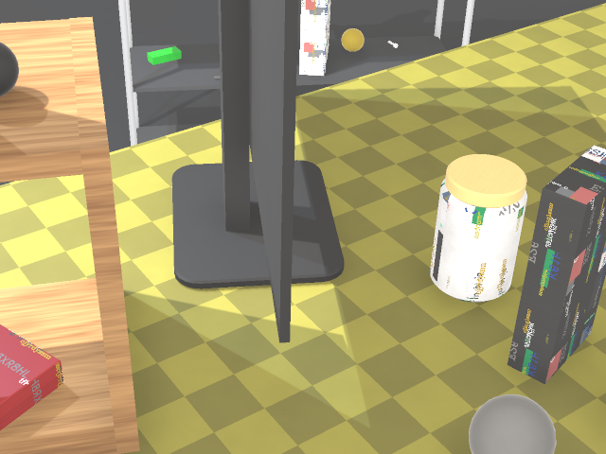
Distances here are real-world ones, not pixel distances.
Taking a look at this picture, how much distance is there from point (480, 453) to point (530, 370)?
141 mm

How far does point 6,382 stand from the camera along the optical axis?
2.560ft

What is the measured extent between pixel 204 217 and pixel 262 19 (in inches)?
13.02

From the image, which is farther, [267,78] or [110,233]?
[267,78]

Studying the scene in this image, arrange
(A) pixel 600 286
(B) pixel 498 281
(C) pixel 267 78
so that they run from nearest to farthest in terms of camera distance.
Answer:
1. (C) pixel 267 78
2. (A) pixel 600 286
3. (B) pixel 498 281

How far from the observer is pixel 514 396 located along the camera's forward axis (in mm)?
756

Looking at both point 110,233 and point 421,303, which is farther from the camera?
point 421,303

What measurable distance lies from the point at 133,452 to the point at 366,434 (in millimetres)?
189

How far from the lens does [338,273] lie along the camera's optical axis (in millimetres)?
971

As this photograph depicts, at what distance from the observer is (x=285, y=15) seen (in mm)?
590

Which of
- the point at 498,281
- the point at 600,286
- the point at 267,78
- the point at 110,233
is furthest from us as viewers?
the point at 498,281

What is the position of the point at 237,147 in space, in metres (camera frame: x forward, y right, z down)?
(0.960, -0.065, -0.079)

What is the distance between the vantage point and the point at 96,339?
86.5 cm

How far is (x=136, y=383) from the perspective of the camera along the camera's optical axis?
2.776 ft

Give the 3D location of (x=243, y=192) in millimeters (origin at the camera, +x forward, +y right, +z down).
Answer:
(992, -60, -35)

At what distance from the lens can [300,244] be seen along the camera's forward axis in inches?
39.43

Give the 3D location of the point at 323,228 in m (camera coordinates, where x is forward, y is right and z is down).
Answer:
(1.026, 0.021, 0.001)

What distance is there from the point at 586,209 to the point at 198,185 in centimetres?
47.4

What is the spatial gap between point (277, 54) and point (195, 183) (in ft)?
1.513

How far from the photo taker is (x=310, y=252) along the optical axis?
991 millimetres

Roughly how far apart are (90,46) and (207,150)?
43.1cm

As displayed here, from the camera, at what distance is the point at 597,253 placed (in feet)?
2.708

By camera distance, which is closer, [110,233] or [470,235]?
[110,233]
